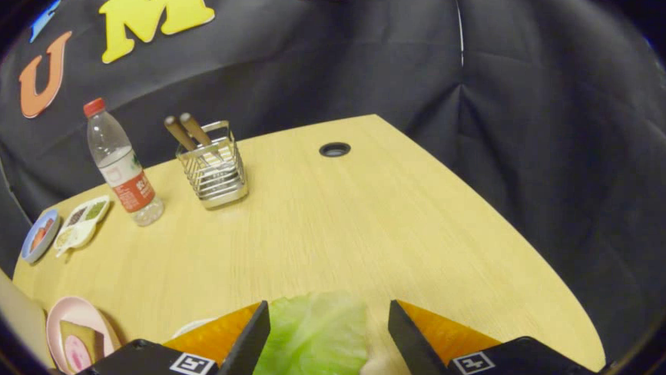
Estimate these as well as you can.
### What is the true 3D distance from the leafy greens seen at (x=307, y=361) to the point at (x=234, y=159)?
28.8 cm

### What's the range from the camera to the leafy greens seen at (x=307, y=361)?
13.0 cm

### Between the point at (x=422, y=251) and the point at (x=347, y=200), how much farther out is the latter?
9.2 cm

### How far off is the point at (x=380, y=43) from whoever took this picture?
58.6 cm

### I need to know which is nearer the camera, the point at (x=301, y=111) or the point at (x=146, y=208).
the point at (x=146, y=208)

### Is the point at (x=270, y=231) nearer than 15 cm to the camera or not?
no

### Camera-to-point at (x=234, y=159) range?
31.9 cm

